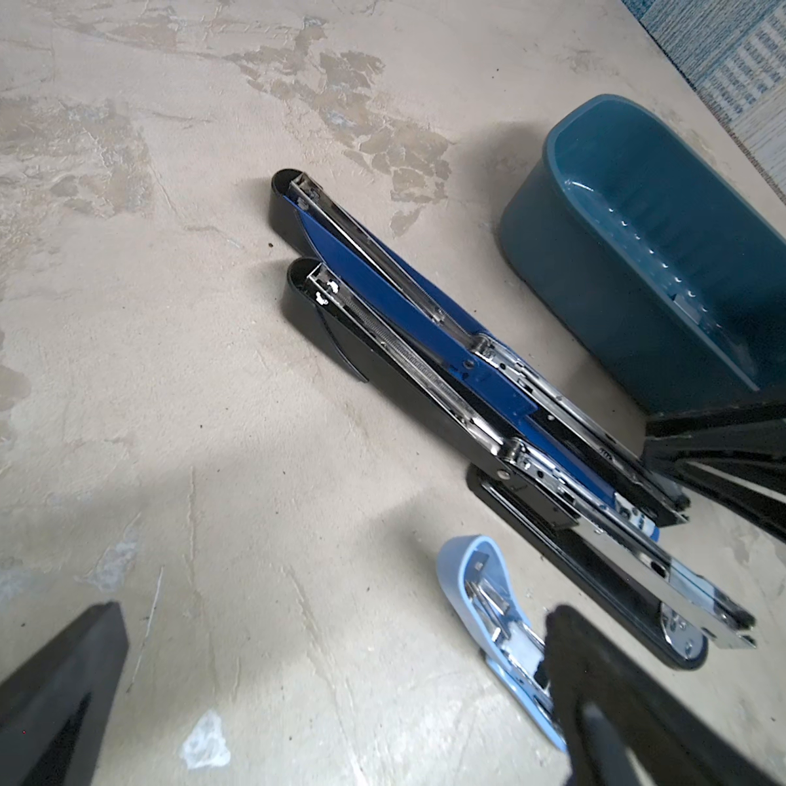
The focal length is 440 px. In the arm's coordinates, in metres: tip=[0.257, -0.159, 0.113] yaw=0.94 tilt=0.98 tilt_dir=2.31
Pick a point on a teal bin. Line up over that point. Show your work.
Teal bin: at (703, 274)
Spot straight below the gripper: (255, 630)
Offset right in the picture ≈ 0.339 m
Offset up in the picture ≈ 0.231 m
Picture right, in the arm's axes = (cos(yaw), sin(yaw)) = (cos(0.94), sin(0.94)) = (0.590, 0.808)
Picture up, in the arm's axes = (-sin(yaw), cos(yaw)) = (-0.808, 0.590)
Move = offset right × picture right + offset up × picture up = 0.339 × (0.590, 0.808) + 0.231 × (-0.808, 0.590) = (0.013, 0.410) m
Goal = tip + move = (0.257, -0.159) + (0.013, 0.410) = (0.270, 0.251) m
Length of the move = √(0.013² + 0.410²) = 0.410 m
Lined up already (within 0.02 m)? 0.410 ≥ 0.02, so no
